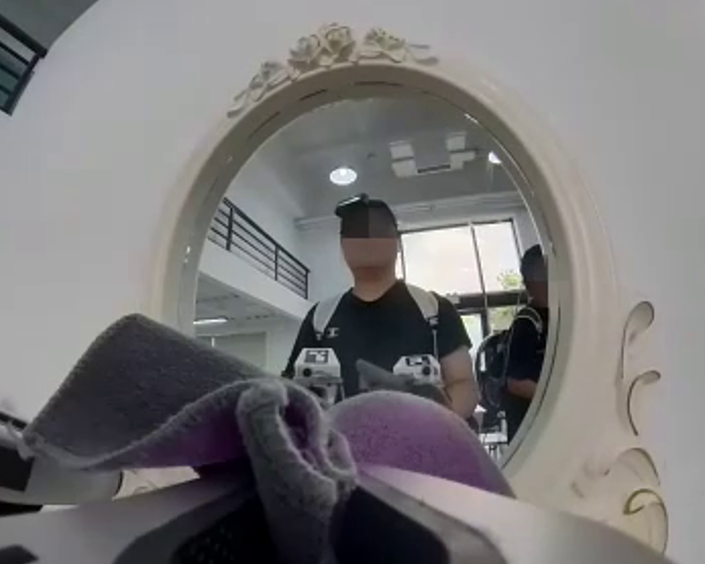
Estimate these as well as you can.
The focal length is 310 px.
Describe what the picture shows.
A gripper holds a folded grey and purple cloth in front of an ornate cream-framed oval mirror that reflects a person in a black cap and black T-shirt, with another person partly visible at the side.
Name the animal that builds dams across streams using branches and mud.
The beaver builds dams across streams using branches and mud.
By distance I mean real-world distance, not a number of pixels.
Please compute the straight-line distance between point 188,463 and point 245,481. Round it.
2cm
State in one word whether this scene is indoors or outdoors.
Indoors
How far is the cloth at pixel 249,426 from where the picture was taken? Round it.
7cm
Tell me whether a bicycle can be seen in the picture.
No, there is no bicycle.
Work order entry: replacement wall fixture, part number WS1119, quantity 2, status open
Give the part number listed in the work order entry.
The part number is WS1119.
